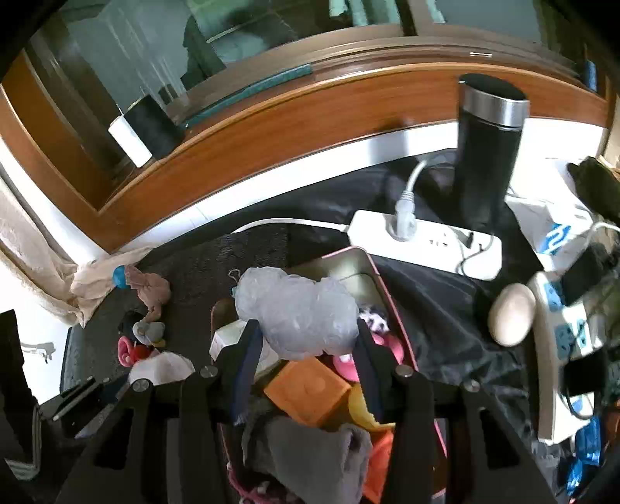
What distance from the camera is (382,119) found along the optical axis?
1.003 ft

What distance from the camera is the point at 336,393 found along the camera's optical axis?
0.550 feet

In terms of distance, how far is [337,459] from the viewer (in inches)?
4.21

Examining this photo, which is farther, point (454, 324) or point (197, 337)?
point (197, 337)

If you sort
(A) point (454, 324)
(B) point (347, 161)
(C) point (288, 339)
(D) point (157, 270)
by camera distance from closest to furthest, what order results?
(C) point (288, 339) → (A) point (454, 324) → (B) point (347, 161) → (D) point (157, 270)

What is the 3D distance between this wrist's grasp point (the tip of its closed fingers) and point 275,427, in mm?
79

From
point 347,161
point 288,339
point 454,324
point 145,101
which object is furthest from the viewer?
point 347,161

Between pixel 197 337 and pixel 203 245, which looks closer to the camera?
pixel 197 337

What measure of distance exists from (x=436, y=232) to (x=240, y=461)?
0.31m

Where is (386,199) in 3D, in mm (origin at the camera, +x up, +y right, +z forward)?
(94, 117, 319)

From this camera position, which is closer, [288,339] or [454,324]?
[288,339]

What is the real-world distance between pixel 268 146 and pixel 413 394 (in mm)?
363

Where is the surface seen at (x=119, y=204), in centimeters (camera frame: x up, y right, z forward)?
(12.0, -37.0, 35.6)

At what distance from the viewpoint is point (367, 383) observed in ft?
0.27

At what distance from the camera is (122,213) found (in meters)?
0.38

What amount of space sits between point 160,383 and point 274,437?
8.4 centimetres

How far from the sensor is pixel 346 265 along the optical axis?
258mm

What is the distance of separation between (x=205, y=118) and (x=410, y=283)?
15.69 inches

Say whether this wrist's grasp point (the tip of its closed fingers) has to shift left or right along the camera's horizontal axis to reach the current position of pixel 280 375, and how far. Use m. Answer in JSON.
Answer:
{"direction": "left", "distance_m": 0.022}

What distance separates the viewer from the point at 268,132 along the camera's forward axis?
310mm

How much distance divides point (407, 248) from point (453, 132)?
27.6 cm

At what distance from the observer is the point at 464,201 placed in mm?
212

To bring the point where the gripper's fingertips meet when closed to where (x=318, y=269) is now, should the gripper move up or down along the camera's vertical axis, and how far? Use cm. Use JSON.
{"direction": "up", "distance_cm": 3.2}

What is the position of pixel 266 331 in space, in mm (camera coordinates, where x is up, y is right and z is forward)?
(-32, -19, 110)

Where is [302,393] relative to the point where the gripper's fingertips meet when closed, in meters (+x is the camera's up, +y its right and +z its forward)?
(-0.070, -0.003, 0.047)

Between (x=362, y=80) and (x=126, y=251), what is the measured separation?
2.006 ft

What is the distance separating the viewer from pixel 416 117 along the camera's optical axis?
0.30 m
